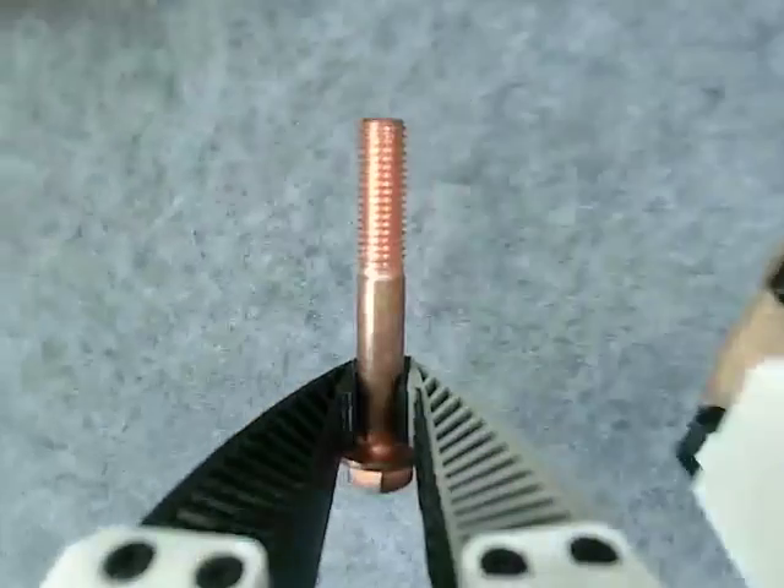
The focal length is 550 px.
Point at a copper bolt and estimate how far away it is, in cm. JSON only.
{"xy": [380, 462], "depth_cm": 11.6}
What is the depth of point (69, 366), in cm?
18.0
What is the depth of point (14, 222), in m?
0.163
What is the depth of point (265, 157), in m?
0.148
